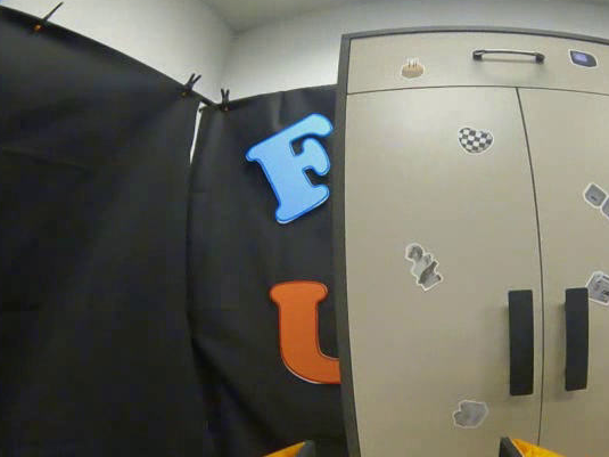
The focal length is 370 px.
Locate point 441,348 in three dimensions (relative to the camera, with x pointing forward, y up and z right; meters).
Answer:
(0.388, -0.161, 0.159)

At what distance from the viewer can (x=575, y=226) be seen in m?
0.36

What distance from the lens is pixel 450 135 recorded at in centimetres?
44.3

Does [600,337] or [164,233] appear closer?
[600,337]

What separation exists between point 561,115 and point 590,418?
1.601ft

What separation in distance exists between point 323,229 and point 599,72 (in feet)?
2.50

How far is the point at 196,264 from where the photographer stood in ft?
3.30

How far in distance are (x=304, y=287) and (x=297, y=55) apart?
4.414 feet

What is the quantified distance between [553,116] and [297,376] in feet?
2.87

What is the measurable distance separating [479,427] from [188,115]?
1128mm

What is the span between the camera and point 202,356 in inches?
37.38

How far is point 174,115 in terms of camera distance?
3.256ft

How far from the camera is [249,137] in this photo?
3.644 feet

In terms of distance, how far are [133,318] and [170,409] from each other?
0.887ft

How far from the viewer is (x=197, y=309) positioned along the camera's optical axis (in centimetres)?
98.0

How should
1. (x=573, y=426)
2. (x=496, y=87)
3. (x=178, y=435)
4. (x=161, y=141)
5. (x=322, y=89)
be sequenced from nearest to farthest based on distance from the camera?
(x=573, y=426) → (x=496, y=87) → (x=178, y=435) → (x=161, y=141) → (x=322, y=89)

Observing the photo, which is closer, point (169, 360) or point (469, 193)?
point (469, 193)

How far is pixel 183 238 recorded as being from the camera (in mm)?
979

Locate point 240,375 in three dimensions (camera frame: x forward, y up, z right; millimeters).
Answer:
(926, -440, -198)

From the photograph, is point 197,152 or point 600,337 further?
point 197,152

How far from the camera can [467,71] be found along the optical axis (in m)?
0.46

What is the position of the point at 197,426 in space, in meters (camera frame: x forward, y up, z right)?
(0.825, -0.567, -0.333)

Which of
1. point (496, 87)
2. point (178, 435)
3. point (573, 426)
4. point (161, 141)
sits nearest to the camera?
point (573, 426)
